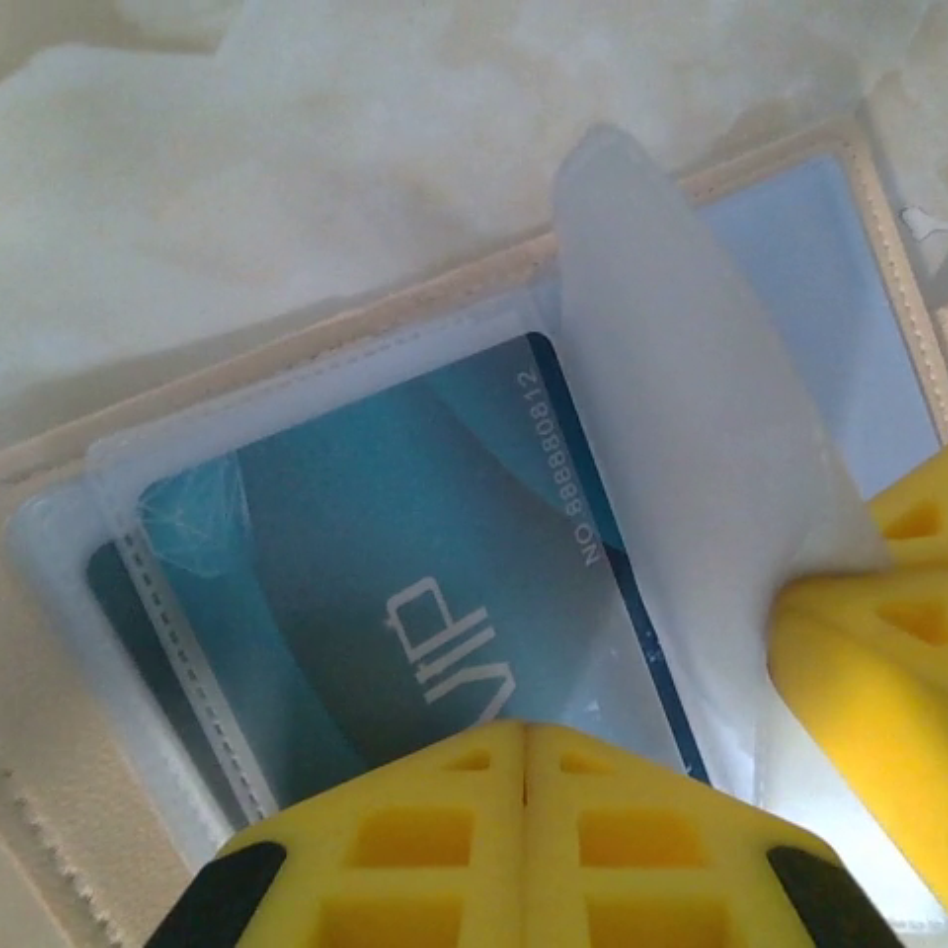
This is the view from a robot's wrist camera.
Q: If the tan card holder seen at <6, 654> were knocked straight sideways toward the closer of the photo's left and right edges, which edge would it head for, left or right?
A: left
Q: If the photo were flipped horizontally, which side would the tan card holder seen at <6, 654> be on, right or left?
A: right
